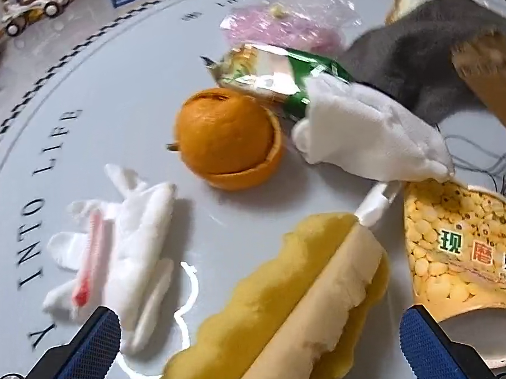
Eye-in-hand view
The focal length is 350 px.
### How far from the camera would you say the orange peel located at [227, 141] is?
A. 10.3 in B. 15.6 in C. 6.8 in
C

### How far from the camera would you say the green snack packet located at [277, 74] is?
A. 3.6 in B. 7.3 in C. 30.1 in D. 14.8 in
B

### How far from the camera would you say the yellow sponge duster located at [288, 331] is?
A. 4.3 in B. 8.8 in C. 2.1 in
A

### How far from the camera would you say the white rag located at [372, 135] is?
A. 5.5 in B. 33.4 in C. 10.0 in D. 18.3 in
A

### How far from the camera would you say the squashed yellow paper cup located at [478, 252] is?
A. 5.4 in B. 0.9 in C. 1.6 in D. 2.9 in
A

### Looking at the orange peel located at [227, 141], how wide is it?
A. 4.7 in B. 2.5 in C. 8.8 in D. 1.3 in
B

